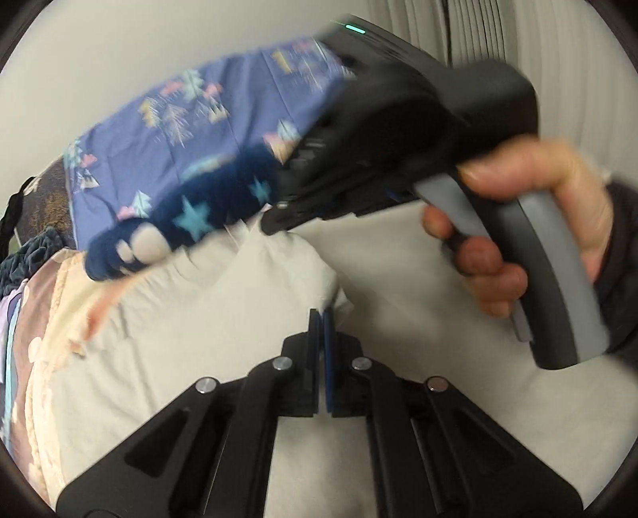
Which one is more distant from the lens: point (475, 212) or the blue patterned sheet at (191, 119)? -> the blue patterned sheet at (191, 119)
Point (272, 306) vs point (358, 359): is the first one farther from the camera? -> yes
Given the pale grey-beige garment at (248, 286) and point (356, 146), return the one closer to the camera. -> point (356, 146)
